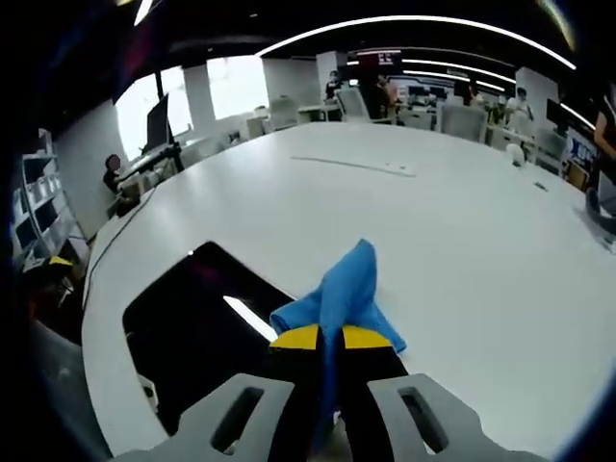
> Which is closest to the camera between the spot at (469, 254) and the spot at (152, 216)?
the spot at (469, 254)
> Measure the straight-line distance from the spot at (469, 254) to the blue cleaning cloth seen at (342, 288). Round it. Write numbers in words.
fifteen centimetres
> Is the gap between the camera and the spot at (282, 351) smaller than 3.3 centimetres?
no
